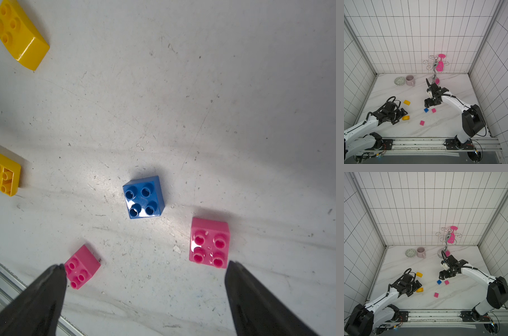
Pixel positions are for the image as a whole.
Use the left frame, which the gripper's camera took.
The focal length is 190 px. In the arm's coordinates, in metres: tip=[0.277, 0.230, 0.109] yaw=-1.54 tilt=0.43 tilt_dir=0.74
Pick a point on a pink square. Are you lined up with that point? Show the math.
Pink square: pixel (210, 243)
Spot straight below the gripper: (173, 208)
Gap right in the picture ≈ 0.035 m
Gap up in the picture ≈ -0.019 m
Picture right, in the arm's axes = (cos(yaw), sin(yaw)) = (cos(-1.54), sin(-1.54)) = (0.031, -1.000)
Picture up, in the arm's axes = (-sin(yaw), cos(yaw)) = (1.000, 0.031)
Move = gap right * picture right + gap up * picture up = 0.035 * (0.031, -1.000) + (-0.019) * (1.000, 0.031) = (-0.018, -0.036) m
Goal = tip + move = (0.277, 0.230) + (-0.018, -0.036) = (0.259, 0.194) m
Length of the move = sqrt((-0.018)^2 + (-0.036)^2) = 0.040 m
Lined up (within 0.02 m)? 0.040 >= 0.02, so no
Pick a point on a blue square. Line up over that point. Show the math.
Blue square: pixel (144, 197)
Spot straight below the gripper: (173, 208)
Gap right in the picture ≈ -0.024 m
Gap up in the picture ≈ 0.015 m
Picture right, in the arm's axes = (cos(yaw), sin(yaw)) = (cos(-1.54), sin(-1.54)) = (0.031, -1.000)
Picture up, in the arm's axes = (-sin(yaw), cos(yaw)) = (1.000, 0.031)
Move = gap right * picture right + gap up * picture up = -0.024 * (0.031, -1.000) + 0.015 * (1.000, 0.031) = (0.014, 0.024) m
Goal = tip + move = (0.277, 0.230) + (0.014, 0.024) = (0.291, 0.254) m
Length of the move = sqrt(0.014^2 + 0.024^2) = 0.028 m
Lined up to begin with (within 0.02 m)? 0.028 >= 0.02, so no
